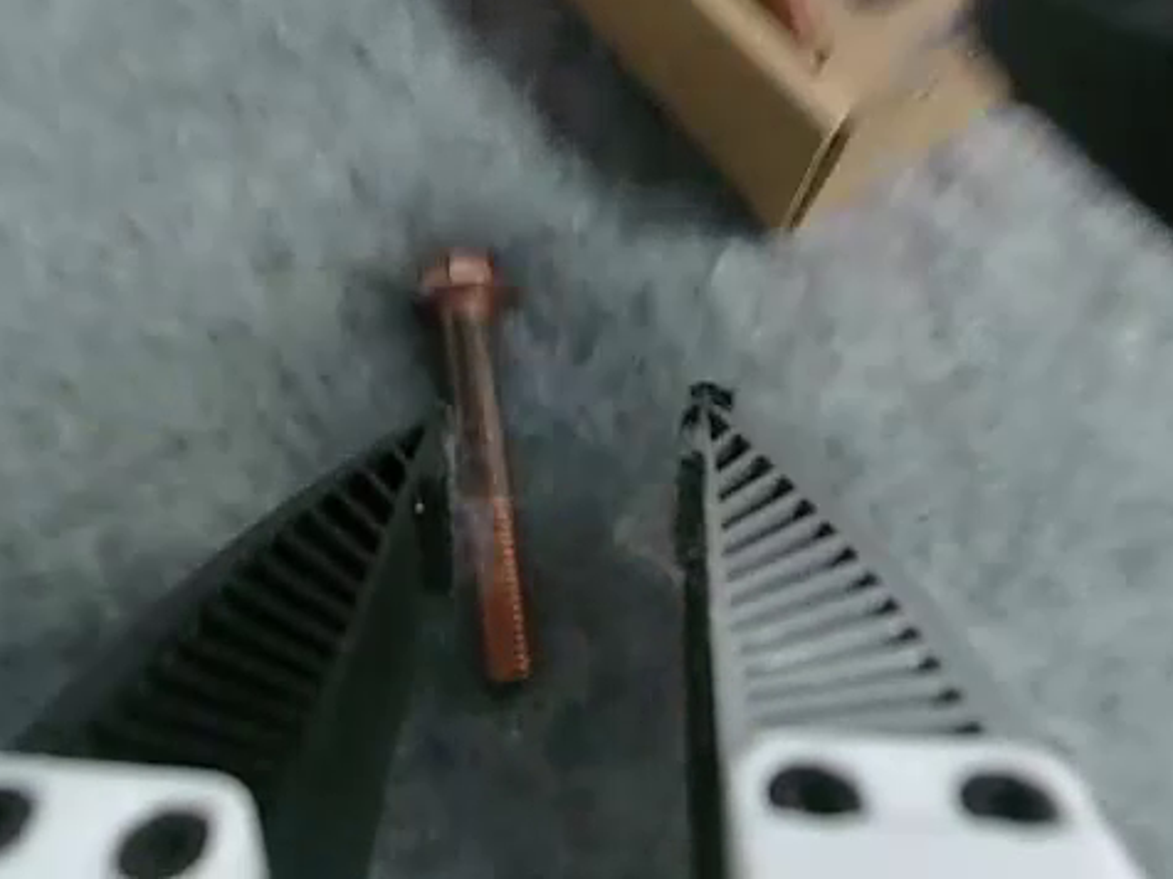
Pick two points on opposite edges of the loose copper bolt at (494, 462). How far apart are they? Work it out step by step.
Real size: about 7.6 cm
Endpoints: (458, 250), (530, 673)
Size in the image = sqrt((530 - 458)^2 + (673 - 250)^2) = 429 px
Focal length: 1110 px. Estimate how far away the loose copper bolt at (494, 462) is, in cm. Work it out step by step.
Distance = focal length * real size / size in the image = 1110 * 7.6 / 429 = 19.7 cm
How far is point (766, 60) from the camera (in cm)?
19.8
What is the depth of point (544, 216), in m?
0.228
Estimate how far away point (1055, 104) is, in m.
0.130
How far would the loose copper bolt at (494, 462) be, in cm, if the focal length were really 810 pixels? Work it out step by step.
Distance = focal length * real size / size in the image = 810 * 7.6 / 429 = 14.3 cm
